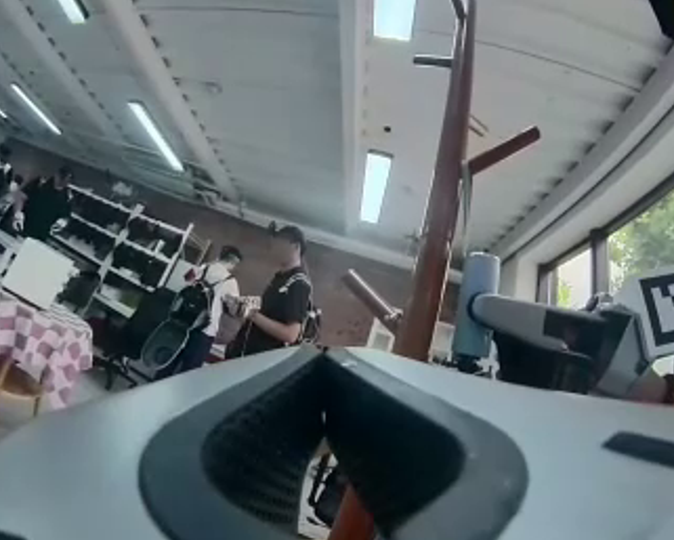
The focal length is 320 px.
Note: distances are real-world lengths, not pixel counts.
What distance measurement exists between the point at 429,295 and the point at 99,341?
3.94 metres

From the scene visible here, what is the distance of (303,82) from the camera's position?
7.342 feet

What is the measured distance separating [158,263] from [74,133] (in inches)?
111.31

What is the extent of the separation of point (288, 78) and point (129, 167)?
3.67 meters

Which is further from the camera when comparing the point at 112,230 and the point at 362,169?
the point at 112,230

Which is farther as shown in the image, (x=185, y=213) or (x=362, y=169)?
(x=185, y=213)

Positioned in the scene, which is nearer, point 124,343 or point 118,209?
point 124,343

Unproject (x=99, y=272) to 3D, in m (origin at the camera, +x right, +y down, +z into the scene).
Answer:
(-3.333, 0.172, 3.901)

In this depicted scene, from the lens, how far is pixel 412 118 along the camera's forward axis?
89.21 inches

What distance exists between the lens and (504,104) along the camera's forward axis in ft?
6.07

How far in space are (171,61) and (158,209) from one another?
2813 mm

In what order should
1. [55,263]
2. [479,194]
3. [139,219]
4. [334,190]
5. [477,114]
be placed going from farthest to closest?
[139,219], [334,190], [479,194], [477,114], [55,263]

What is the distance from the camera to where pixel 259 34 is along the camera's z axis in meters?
1.86

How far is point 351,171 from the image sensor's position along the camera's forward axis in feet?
9.55

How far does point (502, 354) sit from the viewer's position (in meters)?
0.26

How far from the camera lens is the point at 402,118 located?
2298 mm

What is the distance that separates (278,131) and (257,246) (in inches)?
78.11

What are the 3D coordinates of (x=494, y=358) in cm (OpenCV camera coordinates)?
(13.3, 7.9, 26.2)

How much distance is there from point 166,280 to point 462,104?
4.24 meters

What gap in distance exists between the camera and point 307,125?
8.989 ft

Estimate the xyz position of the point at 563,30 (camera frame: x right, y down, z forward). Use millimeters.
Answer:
(1299, -1241, 1221)

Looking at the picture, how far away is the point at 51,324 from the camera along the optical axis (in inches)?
45.54

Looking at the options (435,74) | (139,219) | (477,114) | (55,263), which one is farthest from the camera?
(139,219)
